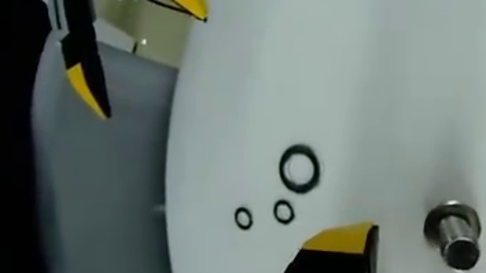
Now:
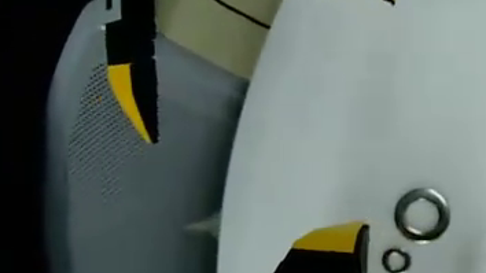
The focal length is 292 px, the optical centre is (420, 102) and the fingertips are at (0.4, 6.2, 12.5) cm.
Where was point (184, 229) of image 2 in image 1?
[151, 212]
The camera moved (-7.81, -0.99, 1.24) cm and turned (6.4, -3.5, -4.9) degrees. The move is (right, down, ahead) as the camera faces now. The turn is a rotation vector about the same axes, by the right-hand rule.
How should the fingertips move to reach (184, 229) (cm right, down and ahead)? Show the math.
Match in image 1: (151, 212)
Lens distortion: too large to triangulate
Depth by eye ≈ 16.6 cm
Right of the camera ≈ -19.7 cm
Down from the camera ≈ 10.7 cm
From the fingertips = (right, down, depth) − fingertips = (-19.7, 10.7, 16.6) − (0.4, 6.2, 12.5) = (-20.1, 4.5, 4.1) cm
Is that point where the fingertips would close? no
